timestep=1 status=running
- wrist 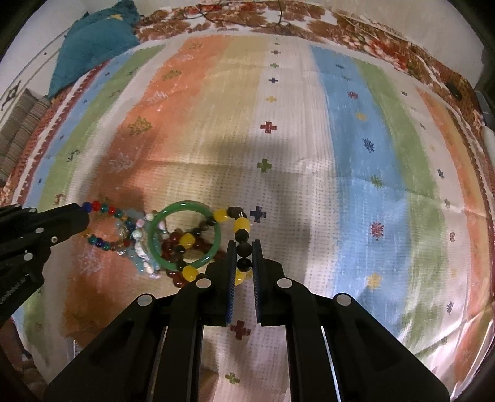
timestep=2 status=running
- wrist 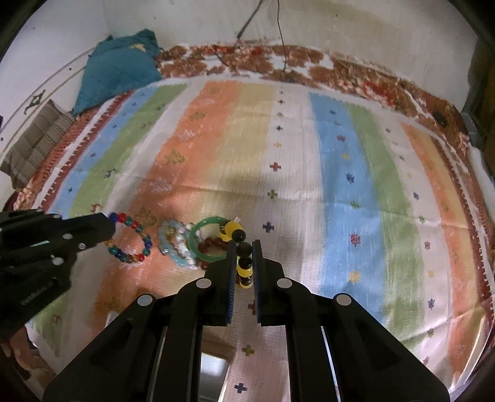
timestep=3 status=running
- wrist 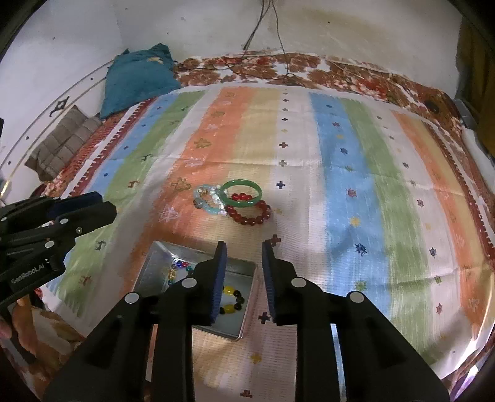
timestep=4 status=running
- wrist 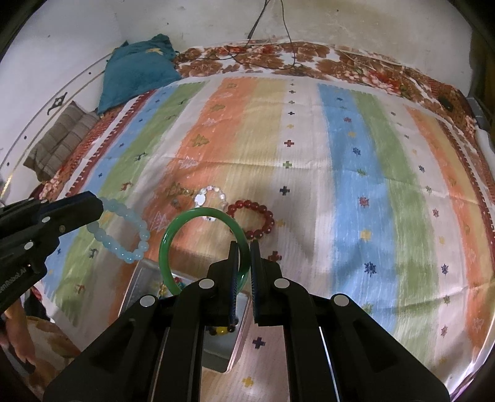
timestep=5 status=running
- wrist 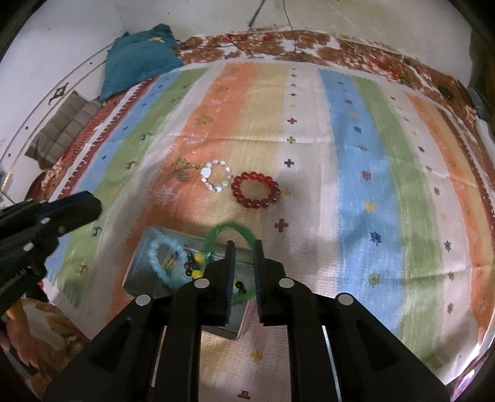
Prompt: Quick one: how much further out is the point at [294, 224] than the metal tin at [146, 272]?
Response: 4.7 cm

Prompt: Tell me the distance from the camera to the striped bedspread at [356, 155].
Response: 29.4 cm

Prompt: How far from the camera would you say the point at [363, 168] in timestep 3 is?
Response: 34.9 cm

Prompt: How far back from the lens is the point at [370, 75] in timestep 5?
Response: 46.3 cm

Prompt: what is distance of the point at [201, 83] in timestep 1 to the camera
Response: 26.5 cm

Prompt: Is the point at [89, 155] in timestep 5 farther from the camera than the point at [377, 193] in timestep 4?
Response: Yes

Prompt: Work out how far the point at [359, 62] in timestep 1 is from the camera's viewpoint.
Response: 31.7 cm

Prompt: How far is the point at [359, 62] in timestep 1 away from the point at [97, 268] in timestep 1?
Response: 64.5 cm

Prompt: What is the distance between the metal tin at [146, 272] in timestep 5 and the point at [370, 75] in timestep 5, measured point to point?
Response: 82.9 cm

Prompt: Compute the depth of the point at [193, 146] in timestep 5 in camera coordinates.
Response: 34.7 cm

